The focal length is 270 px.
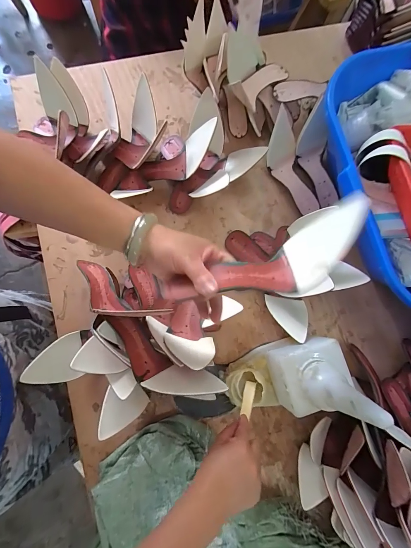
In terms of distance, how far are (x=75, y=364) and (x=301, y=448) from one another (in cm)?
44.7

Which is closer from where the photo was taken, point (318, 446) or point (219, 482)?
point (219, 482)

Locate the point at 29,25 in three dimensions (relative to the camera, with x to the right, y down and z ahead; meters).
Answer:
(-1.006, -1.419, 1.529)

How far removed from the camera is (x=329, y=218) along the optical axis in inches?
12.39

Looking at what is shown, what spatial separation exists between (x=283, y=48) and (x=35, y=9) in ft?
5.15

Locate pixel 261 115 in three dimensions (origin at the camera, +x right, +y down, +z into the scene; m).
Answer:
(0.129, -0.368, 0.621)

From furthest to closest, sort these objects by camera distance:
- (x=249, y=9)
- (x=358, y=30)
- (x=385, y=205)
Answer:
(x=358, y=30), (x=249, y=9), (x=385, y=205)

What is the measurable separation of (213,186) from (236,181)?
0.375ft

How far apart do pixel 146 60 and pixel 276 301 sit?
2.193 ft

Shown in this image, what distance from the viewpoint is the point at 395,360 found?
0.56m

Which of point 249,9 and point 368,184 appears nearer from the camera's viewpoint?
point 368,184

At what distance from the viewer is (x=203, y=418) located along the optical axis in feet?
1.75

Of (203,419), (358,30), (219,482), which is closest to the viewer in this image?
(219,482)

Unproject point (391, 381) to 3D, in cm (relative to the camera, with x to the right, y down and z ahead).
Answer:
(35.7, 20.7, 51.5)

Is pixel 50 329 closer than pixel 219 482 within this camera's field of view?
No

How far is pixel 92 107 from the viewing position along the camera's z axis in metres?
0.64

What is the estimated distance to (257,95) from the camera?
588mm

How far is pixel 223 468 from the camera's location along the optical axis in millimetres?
345

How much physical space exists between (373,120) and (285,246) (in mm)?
333

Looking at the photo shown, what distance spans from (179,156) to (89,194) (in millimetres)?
321

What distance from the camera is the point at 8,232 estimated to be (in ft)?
2.75

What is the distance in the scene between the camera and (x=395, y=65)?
531 mm

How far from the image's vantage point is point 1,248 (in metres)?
1.26
